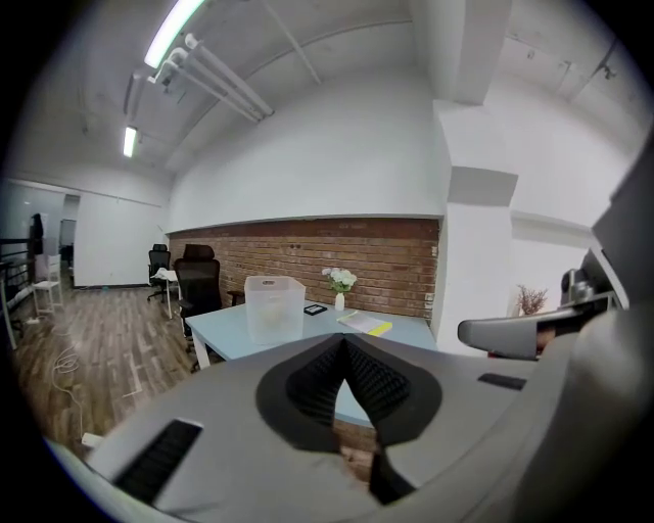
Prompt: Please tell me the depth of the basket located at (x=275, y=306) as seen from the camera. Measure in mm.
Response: Approx. 560 millimeters

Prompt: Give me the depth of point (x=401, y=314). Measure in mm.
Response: Approx. 962 millimeters

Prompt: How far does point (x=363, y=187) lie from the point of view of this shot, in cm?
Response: Approx. 95.4 centimeters

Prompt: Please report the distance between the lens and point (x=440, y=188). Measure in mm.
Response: Approx. 781 millimeters

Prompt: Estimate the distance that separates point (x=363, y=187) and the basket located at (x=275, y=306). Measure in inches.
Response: Approx. 34.4 inches

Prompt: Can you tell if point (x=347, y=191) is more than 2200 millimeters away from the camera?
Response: No

